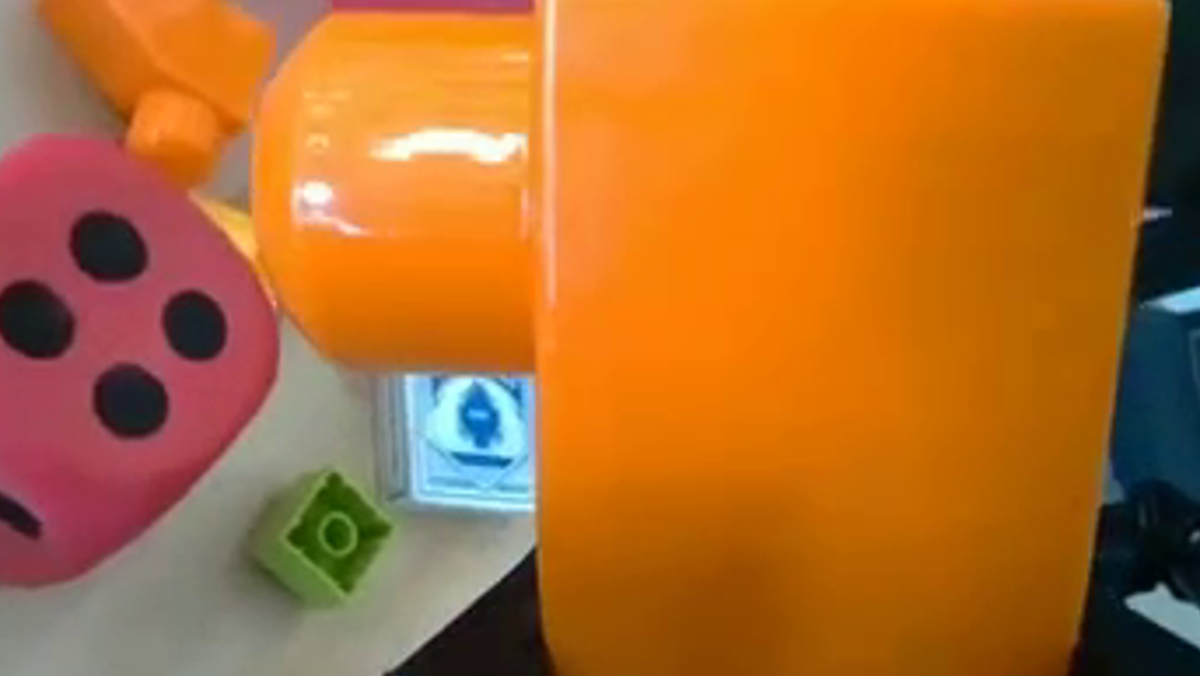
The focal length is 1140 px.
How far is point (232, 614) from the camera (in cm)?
34.3
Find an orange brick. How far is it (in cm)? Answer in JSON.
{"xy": [809, 443], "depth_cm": 7.3}
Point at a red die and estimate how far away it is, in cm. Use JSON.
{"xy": [19, 373], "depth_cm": 23.5}
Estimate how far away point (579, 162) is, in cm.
6.8
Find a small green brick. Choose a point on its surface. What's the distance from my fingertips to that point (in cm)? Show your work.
Where the fingertips would meet: pixel (783, 580), depth ≈ 11.0 cm
Small green brick: pixel (327, 537), depth ≈ 36.0 cm
Ahead = object depth − fingertip depth = 36.0 − 11.0 = 25.0 cm
Right of the fingertips ≈ -12.2 cm
Down from the fingertips ≈ 3.0 cm
Total distance = √(ahead² + right² + down²) = √(25.0² + (-12.2)² + 3.0²) = 28.0 cm
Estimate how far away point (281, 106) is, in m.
0.079
